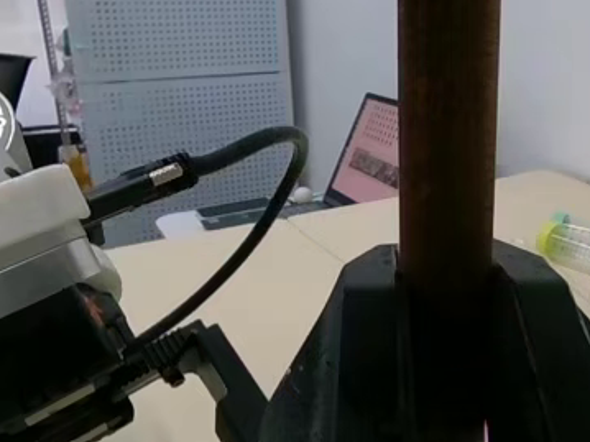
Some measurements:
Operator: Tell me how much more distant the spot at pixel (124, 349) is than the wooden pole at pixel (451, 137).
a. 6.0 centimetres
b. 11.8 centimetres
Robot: b
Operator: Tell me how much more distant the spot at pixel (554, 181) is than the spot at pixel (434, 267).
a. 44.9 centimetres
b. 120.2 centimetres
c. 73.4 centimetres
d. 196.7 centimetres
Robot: c
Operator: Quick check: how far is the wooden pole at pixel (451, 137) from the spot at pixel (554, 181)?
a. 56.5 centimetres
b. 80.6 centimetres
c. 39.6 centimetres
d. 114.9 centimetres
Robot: b
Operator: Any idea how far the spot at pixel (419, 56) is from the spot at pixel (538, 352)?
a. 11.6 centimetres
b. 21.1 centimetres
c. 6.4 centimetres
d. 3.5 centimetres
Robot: d
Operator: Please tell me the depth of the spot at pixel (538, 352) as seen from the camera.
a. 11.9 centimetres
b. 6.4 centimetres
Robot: b
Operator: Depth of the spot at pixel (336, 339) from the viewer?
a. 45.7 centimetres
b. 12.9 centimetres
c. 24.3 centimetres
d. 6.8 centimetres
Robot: d
